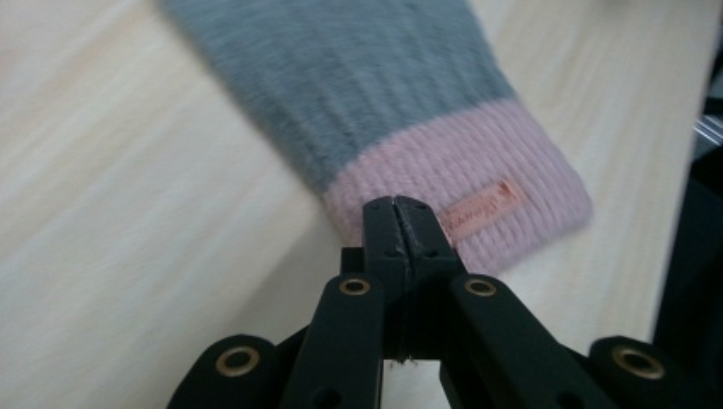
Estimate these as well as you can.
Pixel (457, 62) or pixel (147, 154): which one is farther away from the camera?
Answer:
Pixel (457, 62).
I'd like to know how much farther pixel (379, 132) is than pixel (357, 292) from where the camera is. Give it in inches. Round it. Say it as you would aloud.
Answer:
Two inches.
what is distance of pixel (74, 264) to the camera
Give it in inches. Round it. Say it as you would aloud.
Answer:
Four inches.
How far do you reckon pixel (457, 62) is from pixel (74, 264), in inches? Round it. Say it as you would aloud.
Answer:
Six inches.
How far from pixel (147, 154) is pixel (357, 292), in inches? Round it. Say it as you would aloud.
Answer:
Four inches.
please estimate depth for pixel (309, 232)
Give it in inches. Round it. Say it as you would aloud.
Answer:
Five inches.
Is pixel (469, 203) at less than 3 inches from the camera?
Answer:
No.
